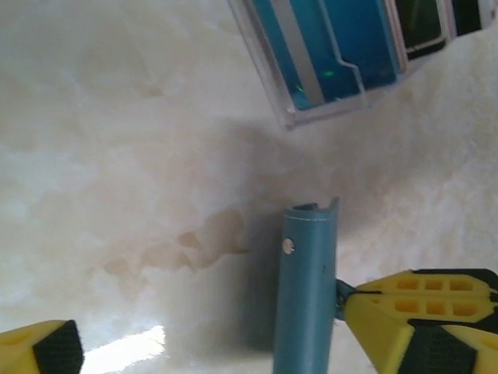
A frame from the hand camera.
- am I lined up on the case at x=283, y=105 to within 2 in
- yes
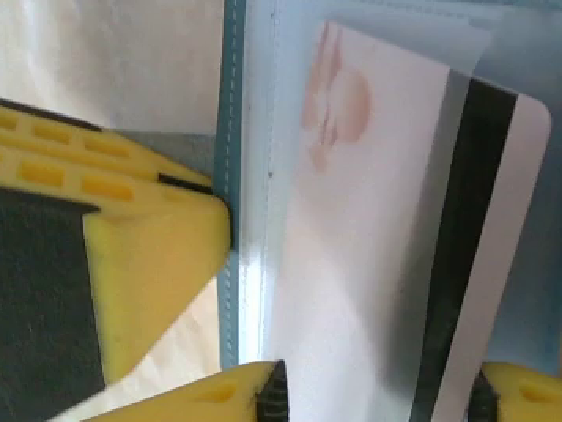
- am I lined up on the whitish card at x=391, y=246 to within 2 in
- yes
